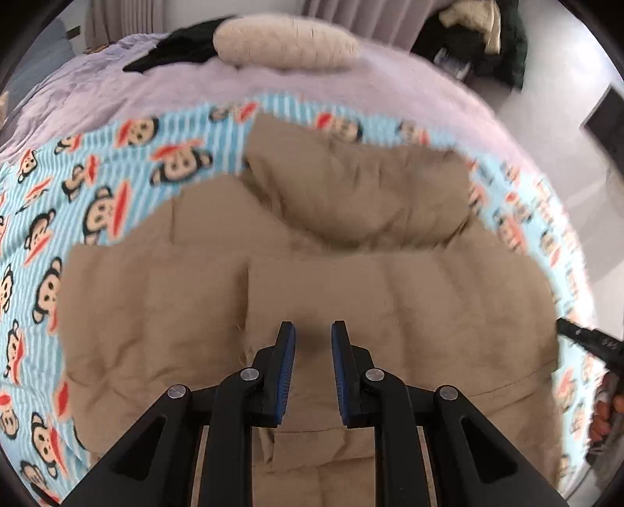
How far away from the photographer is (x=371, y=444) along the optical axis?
4.73 inches

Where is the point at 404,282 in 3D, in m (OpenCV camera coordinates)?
(0.067, 0.012, 0.169)

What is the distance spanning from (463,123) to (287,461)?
2.396 feet

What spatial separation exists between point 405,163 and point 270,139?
133mm

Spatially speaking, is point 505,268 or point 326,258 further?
point 505,268

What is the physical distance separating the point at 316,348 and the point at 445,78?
1094 millimetres

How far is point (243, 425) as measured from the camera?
0.055 meters

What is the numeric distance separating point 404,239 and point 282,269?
0.112m

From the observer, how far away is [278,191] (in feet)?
0.581

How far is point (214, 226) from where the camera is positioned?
0.167 metres

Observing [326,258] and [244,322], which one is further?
[326,258]

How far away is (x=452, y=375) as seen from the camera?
0.146 m

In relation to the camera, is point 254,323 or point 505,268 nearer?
point 254,323

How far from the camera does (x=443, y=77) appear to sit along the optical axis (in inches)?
25.17

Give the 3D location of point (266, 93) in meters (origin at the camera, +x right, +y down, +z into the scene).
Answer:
(-0.078, -0.287, 0.318)

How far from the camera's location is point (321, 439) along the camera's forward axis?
0.401ft

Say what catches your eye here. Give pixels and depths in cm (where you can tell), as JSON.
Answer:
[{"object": "blue striped monkey-print blanket", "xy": [97, 203]}, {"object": "black garment", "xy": [183, 51]}, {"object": "cream pillow", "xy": [284, 42]}, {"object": "lilac bedspread", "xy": [136, 85]}, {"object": "tan padded hooded jacket", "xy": [351, 281], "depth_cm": 16.3}]

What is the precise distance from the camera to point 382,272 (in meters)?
0.169
